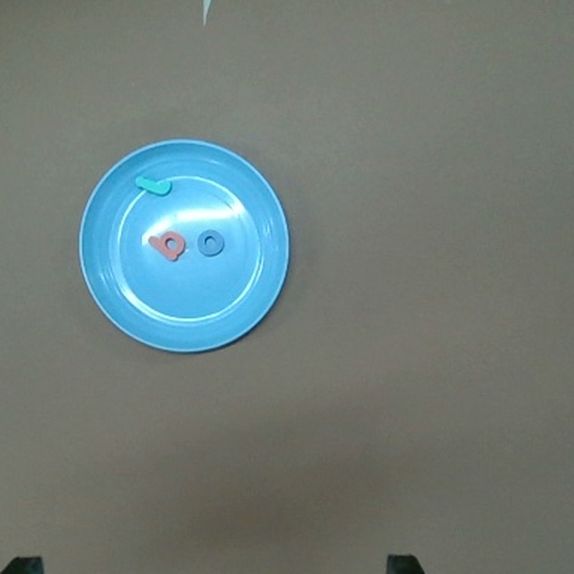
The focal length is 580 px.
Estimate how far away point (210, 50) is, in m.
0.549
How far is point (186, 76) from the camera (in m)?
0.551
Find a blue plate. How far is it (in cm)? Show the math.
Location: (184, 236)
Edge pixels: (109, 171), (258, 320)
Size in the image = √((258 - 109)² + (320 - 171)²) = 211 px
Real size ≈ 19.7 cm
Distance = focal length × real size / size in the image = 580 × 19.7 / 211 = 54.2 cm
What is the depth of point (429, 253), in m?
0.576
